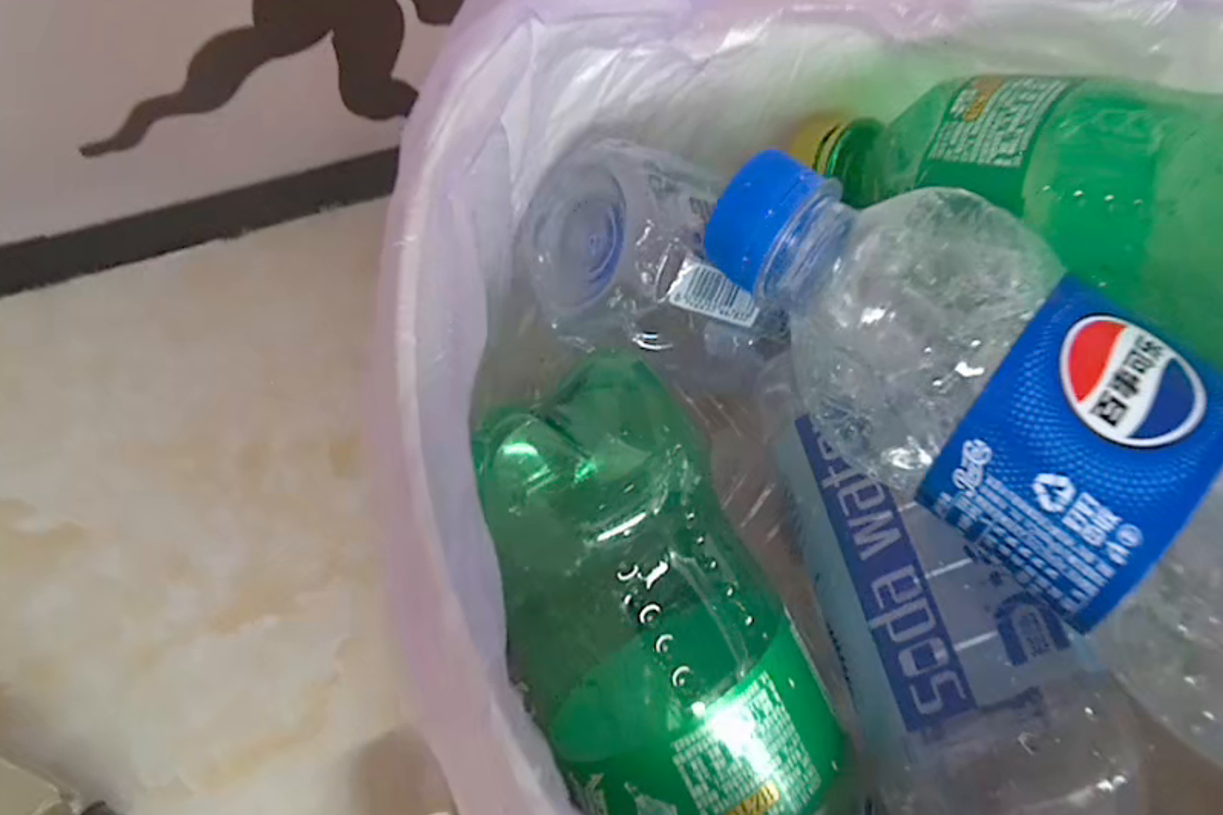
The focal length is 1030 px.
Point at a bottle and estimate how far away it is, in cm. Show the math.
Pixel: (1211, 540)
Edge pixels: (985, 554), (1166, 340)
Size in pixels = √((1166 - 985)² + (554 - 340)²) = 280 px
Real size ≈ 5.3 cm
Depth = focal length · real size / size in pixels = 1030 · 5.3 / 280 = 19.5 cm
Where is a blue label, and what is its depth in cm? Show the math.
Pixel: (1088, 449)
Edge pixels: (1007, 567), (1164, 340)
Size in pixels = √((1164 - 1007)² + (567 - 340)²) = 276 px
Real size ≈ 5.2 cm
Depth = focal length · real size / size in pixels = 1030 · 5.2 / 276 = 19.4 cm
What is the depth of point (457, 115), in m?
0.189
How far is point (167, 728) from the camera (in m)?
0.387
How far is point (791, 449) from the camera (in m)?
0.252
